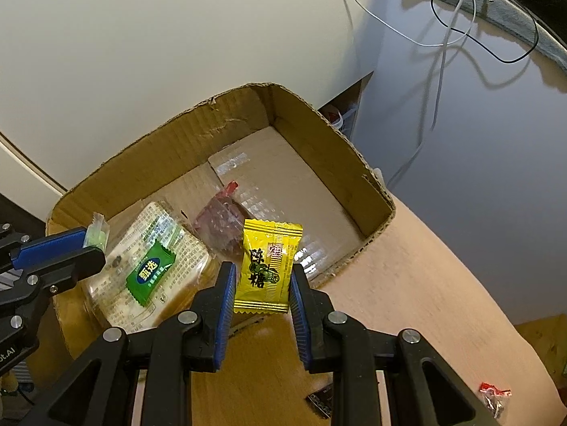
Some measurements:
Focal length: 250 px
Input: quick one: does the yellow candy packet move right or left to get to the shallow cardboard box at pixel column 173, row 152?
Output: left
Input: if the fingers only open to 4.2 cm, is the yellow candy packet too wide for them? Return a boolean.
Output: False
Input: To reach where the yellow candy packet sits, must the shallow cardboard box at pixel column 173, row 152 move closer to the camera or farther from the camera?
Output: closer
Input: quick one: in the image, would the yellow candy packet go down or up to get to the shallow cardboard box at pixel column 173, row 152?
Output: up
